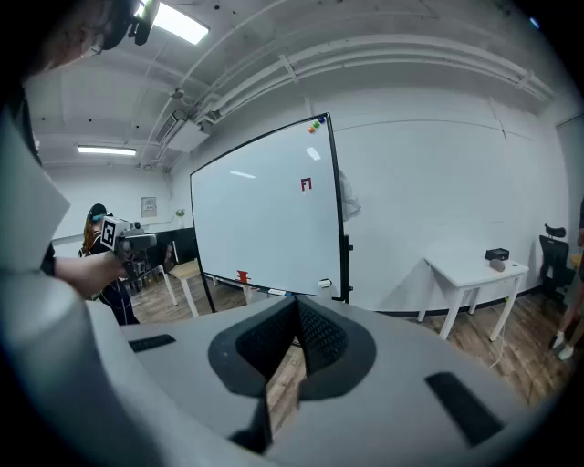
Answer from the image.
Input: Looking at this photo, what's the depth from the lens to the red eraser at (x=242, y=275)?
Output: Somewhere near 89.1 centimetres.
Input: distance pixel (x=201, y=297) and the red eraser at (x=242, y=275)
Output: approx 200.3 centimetres
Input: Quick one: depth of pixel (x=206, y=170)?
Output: Its depth is about 92.8 centimetres.
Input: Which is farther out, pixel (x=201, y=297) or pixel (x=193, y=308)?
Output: It would be pixel (x=201, y=297).
